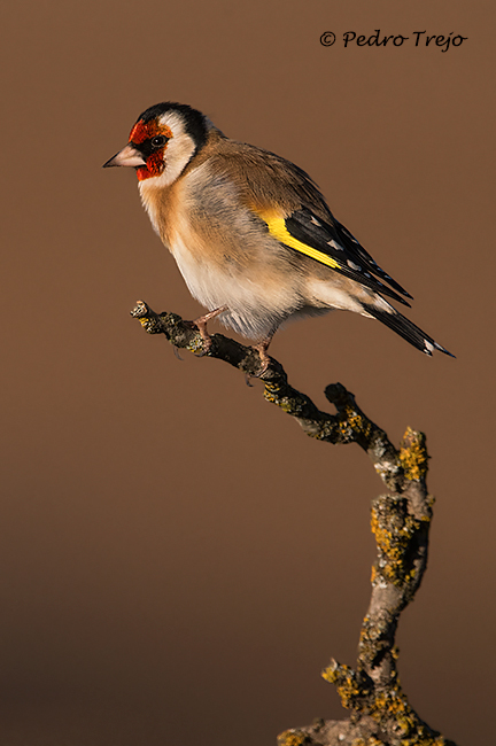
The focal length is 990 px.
A straight line from the spot at pixel <218, 228> to the bird at <252, 232> would be 1.0cm long.
A straight line from the spot at pixel <240, 255> to the spot at pixel <226, 284> would be 1.0cm long.
From where the picture was taken, the bird at <252, 232> is about 29.8cm away.
The depth at the spot at pixel <209, 193> is 30.2cm.
